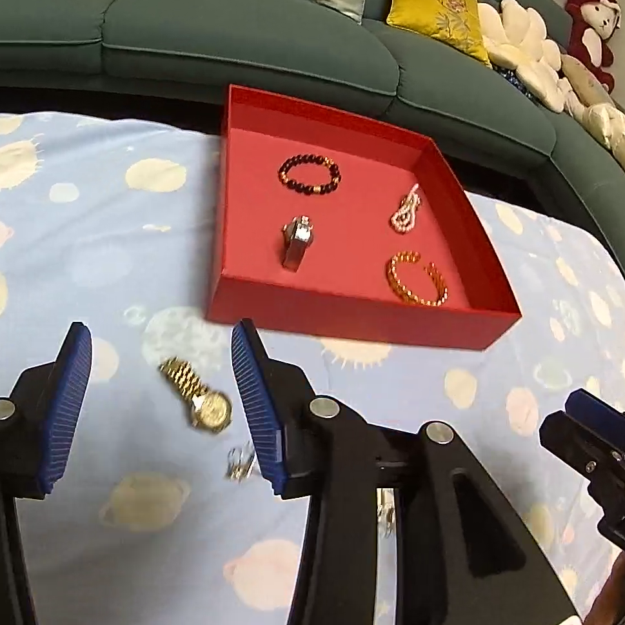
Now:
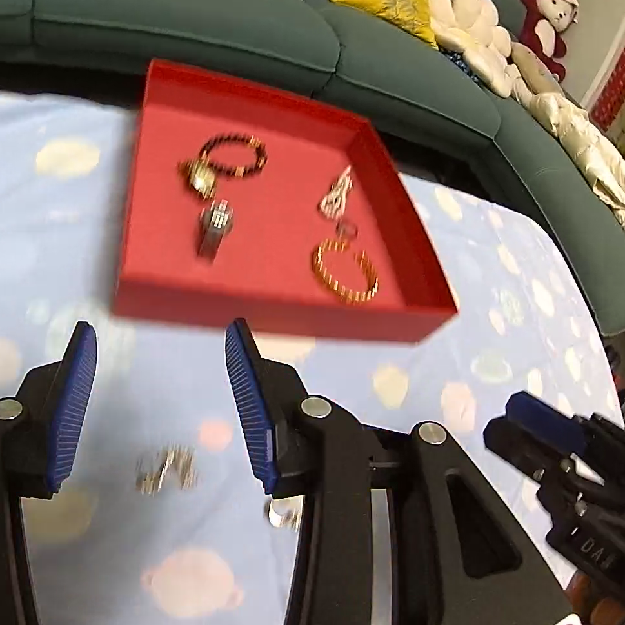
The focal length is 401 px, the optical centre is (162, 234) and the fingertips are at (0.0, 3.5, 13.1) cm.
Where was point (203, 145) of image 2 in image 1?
[282, 164]
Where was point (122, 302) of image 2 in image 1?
[218, 306]
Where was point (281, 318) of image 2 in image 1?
[360, 325]
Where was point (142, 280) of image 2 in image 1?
[239, 281]
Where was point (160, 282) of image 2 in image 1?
[255, 282]
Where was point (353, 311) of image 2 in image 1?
[426, 318]
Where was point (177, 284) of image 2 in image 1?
[269, 284]
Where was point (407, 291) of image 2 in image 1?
[474, 297]
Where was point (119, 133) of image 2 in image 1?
[203, 153]
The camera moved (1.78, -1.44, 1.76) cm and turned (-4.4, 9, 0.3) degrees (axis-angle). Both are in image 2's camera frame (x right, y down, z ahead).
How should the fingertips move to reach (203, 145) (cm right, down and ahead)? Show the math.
Match in image 1: (282, 164)
Lens distortion: too large to triangulate
Estimated depth ≈ 36.2 cm
Right of the camera ≈ 3.8 cm
Down from the camera ≈ -8.2 cm
Offset = (right, down, depth) - fingertips = (3.8, -8.2, 36.2) - (0.0, 3.5, 13.1) = (3.8, -11.7, 23.1) cm
Between the fingers? no
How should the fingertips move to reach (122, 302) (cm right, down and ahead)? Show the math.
Match in image 1: (218, 306)
Lens distortion: small
Without the rotation = (218, 306) rotated by (4.4, -9, -0.3) degrees = (155, 274)
Shift in x = 155 - 122 = 33 px
Pixels from centre = 155 - 162 = -7 px
Depth = (focal length · move right - pixels from centre · move ahead) / shift = (401 · 1.78 - (-7) · 1.76) / 33 = (713.78 - (-12.32)) / 33 = 726.1 / 33 = 22.0 cm
Right of the camera = (x - centre x) · depth / focal length = (122 - 162) · 22.0 / 401 = -2.2 cm
Down from the camera = (y - centre y) · depth / focal length = (302 - 234) · 22.0 / 401 = 3.7 cm
Offset = (right, down, depth) - fingertips = (-2.2, 3.7, 22.0) - (0.0, 3.5, 13.1) = (-2.2, 0.2, 8.9) cm
Between the fingers? no
